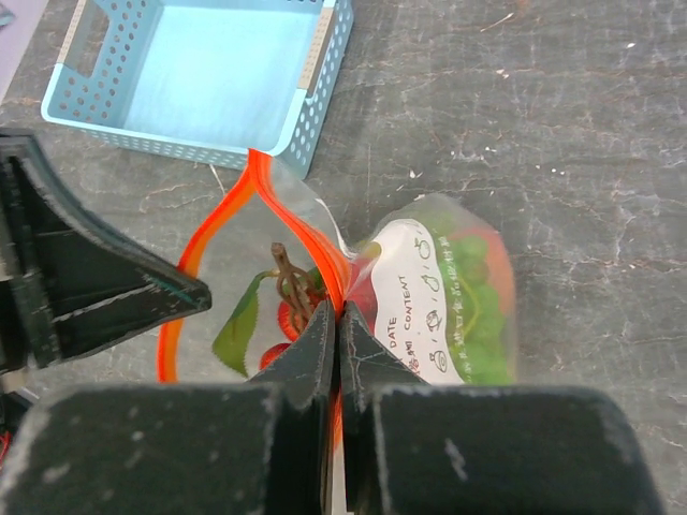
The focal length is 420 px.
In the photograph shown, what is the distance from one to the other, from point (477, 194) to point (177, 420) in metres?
0.382

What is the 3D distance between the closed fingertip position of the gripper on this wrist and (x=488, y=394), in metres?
0.116

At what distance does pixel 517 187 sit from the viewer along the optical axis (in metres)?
0.374

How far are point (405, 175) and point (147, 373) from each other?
13.25 inches

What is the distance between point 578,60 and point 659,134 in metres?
0.097

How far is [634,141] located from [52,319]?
0.435 m

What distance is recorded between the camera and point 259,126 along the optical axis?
1.493 ft

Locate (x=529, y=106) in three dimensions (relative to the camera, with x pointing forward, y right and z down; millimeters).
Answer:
(384, 172, -140)

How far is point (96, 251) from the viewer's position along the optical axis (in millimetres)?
190

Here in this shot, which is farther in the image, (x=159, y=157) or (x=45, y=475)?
(x=159, y=157)

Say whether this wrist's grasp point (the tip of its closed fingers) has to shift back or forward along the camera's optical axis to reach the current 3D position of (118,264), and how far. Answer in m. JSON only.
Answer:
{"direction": "forward", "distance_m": 0.050}

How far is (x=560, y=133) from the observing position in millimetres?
372

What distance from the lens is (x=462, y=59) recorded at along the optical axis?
1.342 feet

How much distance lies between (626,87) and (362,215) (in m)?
0.258

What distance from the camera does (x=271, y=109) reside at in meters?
0.454

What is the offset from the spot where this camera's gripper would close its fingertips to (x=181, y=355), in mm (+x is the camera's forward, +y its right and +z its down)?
(283, -166, 84)

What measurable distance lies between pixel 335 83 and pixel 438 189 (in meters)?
0.162

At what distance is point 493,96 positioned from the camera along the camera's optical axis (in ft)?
1.295

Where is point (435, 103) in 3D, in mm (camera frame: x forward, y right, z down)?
(409, 90, -152)

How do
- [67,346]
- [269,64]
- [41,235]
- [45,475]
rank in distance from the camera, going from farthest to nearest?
[269,64]
[67,346]
[41,235]
[45,475]

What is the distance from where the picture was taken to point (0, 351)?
0.166 m

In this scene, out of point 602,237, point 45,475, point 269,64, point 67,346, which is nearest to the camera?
point 45,475

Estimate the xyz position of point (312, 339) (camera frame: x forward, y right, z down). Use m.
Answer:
(0.106, -0.008, 0.020)

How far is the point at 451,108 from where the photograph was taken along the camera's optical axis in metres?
0.403

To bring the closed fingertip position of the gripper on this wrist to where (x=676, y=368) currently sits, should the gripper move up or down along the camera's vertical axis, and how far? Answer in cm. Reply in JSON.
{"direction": "down", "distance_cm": 6.8}

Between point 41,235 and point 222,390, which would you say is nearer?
point 222,390

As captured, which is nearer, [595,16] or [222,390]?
[222,390]
